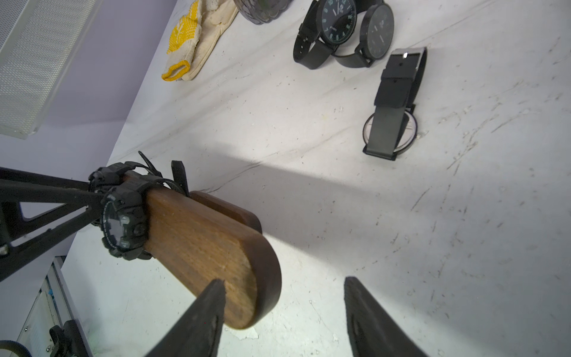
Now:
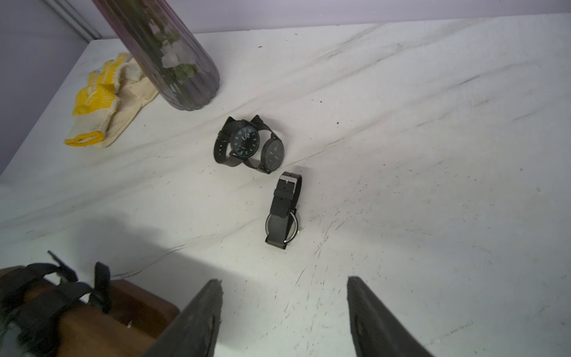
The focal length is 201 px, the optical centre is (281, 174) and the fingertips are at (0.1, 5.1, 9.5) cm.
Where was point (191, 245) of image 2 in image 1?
[268, 162]
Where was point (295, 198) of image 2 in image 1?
[416, 87]
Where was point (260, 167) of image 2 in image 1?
[357, 53]
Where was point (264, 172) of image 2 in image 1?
[362, 66]
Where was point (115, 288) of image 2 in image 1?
[198, 196]
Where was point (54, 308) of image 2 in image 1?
[139, 184]
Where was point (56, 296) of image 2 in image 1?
[141, 179]
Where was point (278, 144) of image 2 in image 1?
[386, 16]
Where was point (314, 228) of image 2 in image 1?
[448, 131]
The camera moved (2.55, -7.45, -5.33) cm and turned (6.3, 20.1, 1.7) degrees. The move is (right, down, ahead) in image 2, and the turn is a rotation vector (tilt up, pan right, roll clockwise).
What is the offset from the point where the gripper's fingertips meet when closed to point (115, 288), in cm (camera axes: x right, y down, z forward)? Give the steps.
In image 1: (198, 196)
Lens distortion: small, but non-square pixels can throw off triangulation
Depth ≈ 24.4 cm
Right of the camera ≈ -20.3 cm
Down from the camera ≈ 13.0 cm
From the fingertips = (right, down, depth) − fingertips = (-20.3, 13.0, 24.4) − (0.1, 5.1, 9.5) = (-20.4, 7.9, 14.9) cm
Between the fingers? no
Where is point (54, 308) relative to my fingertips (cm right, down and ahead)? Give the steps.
In image 1: (139, 184)
Lens distortion: small, but non-square pixels can throw off triangulation
Depth ≈ 17.0 cm
Right of the camera ≈ -19.3 cm
Down from the camera ≈ 10.7 cm
From the fingertips = (right, down, depth) − fingertips = (-19.3, 10.7, 17.0) − (0.1, 5.1, 9.5) = (-19.4, 5.6, 7.5) cm
Between the fingers? no
